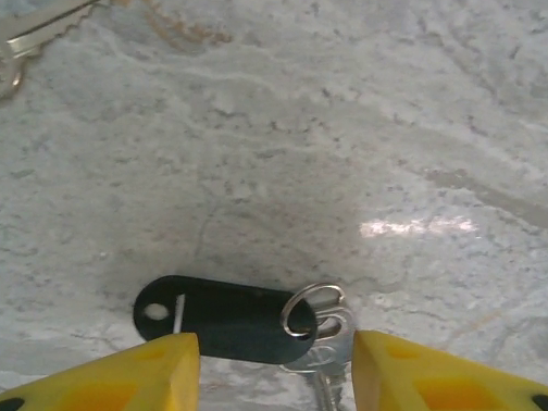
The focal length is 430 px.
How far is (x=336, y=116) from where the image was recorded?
99 millimetres

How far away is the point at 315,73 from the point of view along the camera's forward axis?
9.5 cm

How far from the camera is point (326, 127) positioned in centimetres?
9.9

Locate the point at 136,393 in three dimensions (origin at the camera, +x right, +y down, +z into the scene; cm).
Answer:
(-2.2, 3.0, 6.7)

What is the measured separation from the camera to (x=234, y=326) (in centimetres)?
10.9

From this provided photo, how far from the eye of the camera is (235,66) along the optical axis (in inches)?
3.65

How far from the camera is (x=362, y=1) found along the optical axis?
0.09 m

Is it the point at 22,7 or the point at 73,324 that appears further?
the point at 73,324

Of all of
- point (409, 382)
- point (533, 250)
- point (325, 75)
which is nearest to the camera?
point (409, 382)

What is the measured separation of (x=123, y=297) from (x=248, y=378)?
0.04m

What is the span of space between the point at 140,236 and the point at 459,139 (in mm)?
81

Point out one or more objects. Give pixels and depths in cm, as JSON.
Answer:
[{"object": "small silver key", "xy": [332, 346], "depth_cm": 12.1}, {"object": "desk", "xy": [403, 97], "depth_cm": 9.9}]

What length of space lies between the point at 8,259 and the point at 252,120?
0.225ft

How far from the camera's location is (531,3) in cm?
9.4

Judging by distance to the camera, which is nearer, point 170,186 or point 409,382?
point 409,382

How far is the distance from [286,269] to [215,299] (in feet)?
0.06

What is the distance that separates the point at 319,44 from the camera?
3.65 inches

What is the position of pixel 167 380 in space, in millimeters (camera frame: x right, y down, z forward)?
(-18, 29, 71)
